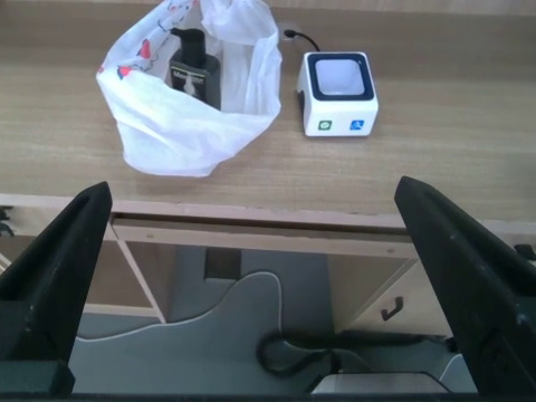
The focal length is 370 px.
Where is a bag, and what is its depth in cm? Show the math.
Location: (181, 135)
Opposite edges: (101, 88), (278, 88)
Apparent size = 278 - 101 = 177 px
Real size: about 23.7 cm
Distance from the camera = focal length * real size / apparent size = 370 * 23.7 / 177 = 49.5 cm
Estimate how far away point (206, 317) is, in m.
1.12
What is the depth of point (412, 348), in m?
1.06
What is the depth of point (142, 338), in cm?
108.7
